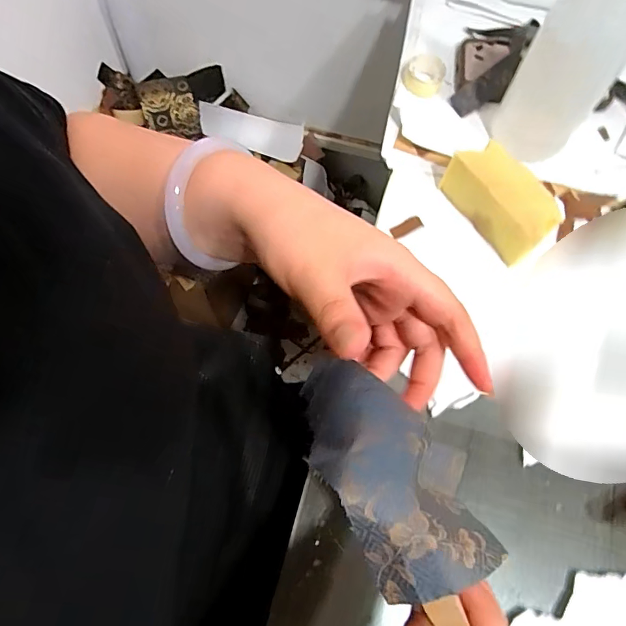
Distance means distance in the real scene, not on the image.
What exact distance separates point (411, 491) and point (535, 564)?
0.243m

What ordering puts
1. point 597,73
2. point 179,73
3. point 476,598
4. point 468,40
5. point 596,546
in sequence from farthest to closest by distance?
point 179,73 → point 468,40 → point 597,73 → point 596,546 → point 476,598

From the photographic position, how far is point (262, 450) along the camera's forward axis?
1.294ft

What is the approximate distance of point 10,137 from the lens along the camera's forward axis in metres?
0.212

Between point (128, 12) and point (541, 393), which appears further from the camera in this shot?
point (128, 12)

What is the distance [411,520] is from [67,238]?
197 mm

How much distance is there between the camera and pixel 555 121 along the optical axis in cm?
43.9

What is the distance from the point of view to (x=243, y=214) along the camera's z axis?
243 millimetres

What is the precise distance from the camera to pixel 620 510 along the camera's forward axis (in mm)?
343

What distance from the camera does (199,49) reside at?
760 mm

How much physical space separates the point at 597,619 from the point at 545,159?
42.0cm

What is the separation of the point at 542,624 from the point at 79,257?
39.2cm

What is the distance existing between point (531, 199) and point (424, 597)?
0.346 meters

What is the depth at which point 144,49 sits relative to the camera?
0.808 meters

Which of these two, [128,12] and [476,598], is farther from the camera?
[128,12]

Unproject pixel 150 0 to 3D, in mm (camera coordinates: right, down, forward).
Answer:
(-246, -469, 713)

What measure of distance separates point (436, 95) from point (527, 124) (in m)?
0.100

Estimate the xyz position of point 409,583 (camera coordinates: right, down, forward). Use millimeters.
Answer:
(37, 103, 158)

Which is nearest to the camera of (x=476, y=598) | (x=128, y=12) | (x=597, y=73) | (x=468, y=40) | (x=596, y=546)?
(x=476, y=598)

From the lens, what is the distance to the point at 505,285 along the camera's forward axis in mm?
407

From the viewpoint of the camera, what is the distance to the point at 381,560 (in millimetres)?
162

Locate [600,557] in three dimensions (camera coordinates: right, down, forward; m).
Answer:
(0.224, 0.192, 0.327)

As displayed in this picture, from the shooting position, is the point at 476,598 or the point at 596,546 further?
the point at 596,546
